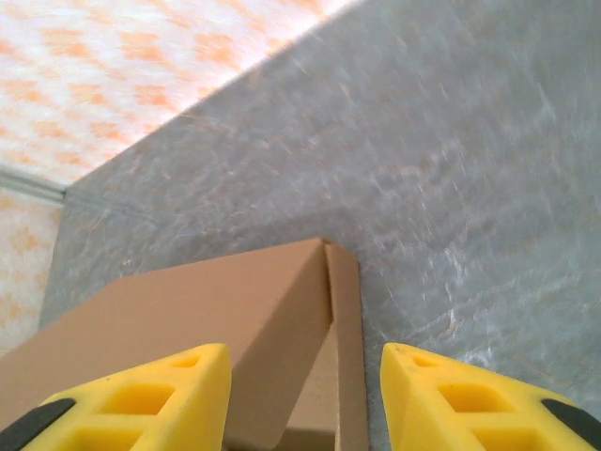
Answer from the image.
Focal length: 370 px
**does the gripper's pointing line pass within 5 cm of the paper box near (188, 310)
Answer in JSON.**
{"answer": false}

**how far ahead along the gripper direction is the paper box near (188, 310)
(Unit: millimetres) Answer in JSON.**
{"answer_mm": 132}

